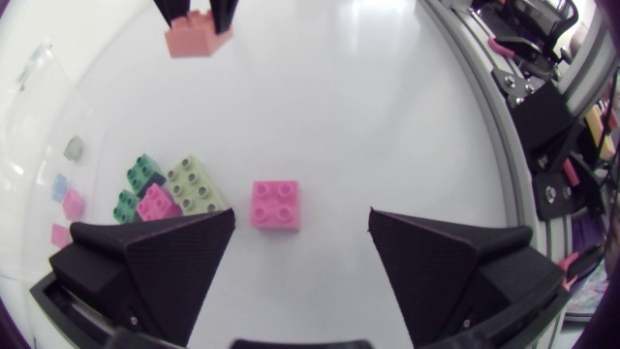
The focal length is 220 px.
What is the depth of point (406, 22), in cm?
25.7
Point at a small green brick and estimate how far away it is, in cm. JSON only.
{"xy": [199, 199], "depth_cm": 14.6}
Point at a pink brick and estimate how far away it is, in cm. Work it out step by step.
Position in the image: (274, 213)
Endpoints: (251, 204), (299, 205)
Size in the image = √((299 − 251)² + (205 − 204)²) = 48 px
Physical size ≈ 3.2 cm
Distance from the camera = focal length × physical size ÷ size in the image = 220 × 3.2 ÷ 48 = 14.7 cm
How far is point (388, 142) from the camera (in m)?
0.172
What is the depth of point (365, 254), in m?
0.136
